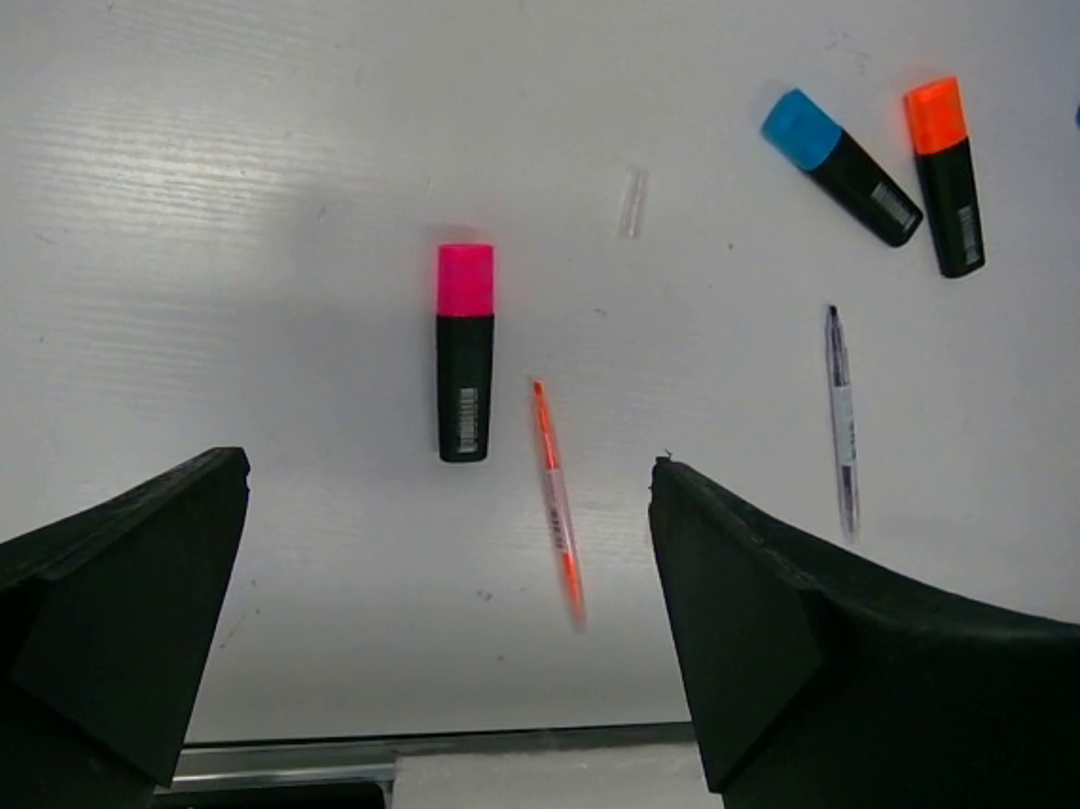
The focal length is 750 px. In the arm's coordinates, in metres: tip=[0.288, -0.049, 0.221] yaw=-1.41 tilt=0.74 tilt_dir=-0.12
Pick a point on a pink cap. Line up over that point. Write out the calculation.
Pink cap: pixel (467, 266)
Spot straight below the gripper: (354, 344)
Offset right in the image: about 0.050 m
Offset up in the image: about 0.036 m
Image right, in the arm's axes = (cos(yaw), sin(yaw)) = (cos(-1.41), sin(-1.41)) = (0.160, -0.987)
Image up, in the arm's axes = (-sin(yaw), cos(yaw)) = (0.987, 0.160)
Move = offset right * image right + offset up * image up = 0.050 * (0.160, -0.987) + 0.036 * (0.987, 0.160) = (0.044, -0.044) m
Target = tip + move = (0.288, -0.049) + (0.044, -0.044) = (0.332, -0.093) m
Length of the move = sqrt(0.044^2 + (-0.044)^2) = 0.062 m
Already lined up (within 0.02 m)? 0.062 >= 0.02, so no
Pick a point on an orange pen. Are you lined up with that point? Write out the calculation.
Orange pen: pixel (552, 465)
Spot straight below the gripper: (354, 344)
Offset right in the image: about 0.100 m
Offset up in the image: about -0.065 m
Image right, in the arm's axes = (cos(yaw), sin(yaw)) = (cos(-1.41), sin(-1.41)) = (0.160, -0.987)
Image up, in the arm's axes = (-sin(yaw), cos(yaw)) = (0.987, 0.160)
Move = offset right * image right + offset up * image up = 0.100 * (0.160, -0.987) + (-0.065) * (0.987, 0.160) = (-0.048, -0.109) m
Target = tip + move = (0.288, -0.049) + (-0.048, -0.109) = (0.240, -0.158) m
Length of the move = sqrt((-0.048)^2 + (-0.109)^2) = 0.119 m
Lined up (within 0.02 m)? 0.119 >= 0.02, so no
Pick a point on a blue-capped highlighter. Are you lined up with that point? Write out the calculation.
Blue-capped highlighter: pixel (800, 129)
Spot straight below the gripper: (354, 344)
Offset right in the image: about 0.217 m
Offset up in the image: about 0.104 m
Image right, in the arm's axes = (cos(yaw), sin(yaw)) = (cos(-1.41), sin(-1.41)) = (0.160, -0.987)
Image up, in the arm's axes = (-sin(yaw), cos(yaw)) = (0.987, 0.160)
Move = offset right * image right + offset up * image up = 0.217 * (0.160, -0.987) + 0.104 * (0.987, 0.160) = (0.137, -0.198) m
Target = tip + move = (0.288, -0.049) + (0.137, -0.198) = (0.425, -0.247) m
Length of the move = sqrt(0.137^2 + (-0.198)^2) = 0.241 m
Lined up (within 0.02 m)? 0.241 >= 0.02, so no
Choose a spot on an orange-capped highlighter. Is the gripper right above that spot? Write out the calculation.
Orange-capped highlighter: pixel (935, 105)
Spot straight below the gripper: (354, 344)
Offset right in the image: about 0.296 m
Offset up in the image: about 0.119 m
Image right, in the arm's axes = (cos(yaw), sin(yaw)) = (cos(-1.41), sin(-1.41)) = (0.160, -0.987)
Image up, in the arm's axes = (-sin(yaw), cos(yaw)) = (0.987, 0.160)
Move = offset right * image right + offset up * image up = 0.296 * (0.160, -0.987) + 0.119 * (0.987, 0.160) = (0.165, -0.273) m
Target = tip + move = (0.288, -0.049) + (0.165, -0.273) = (0.453, -0.322) m
Length of the move = sqrt(0.165^2 + (-0.273)^2) = 0.319 m
Lined up (within 0.02 m)? 0.319 >= 0.02, so no
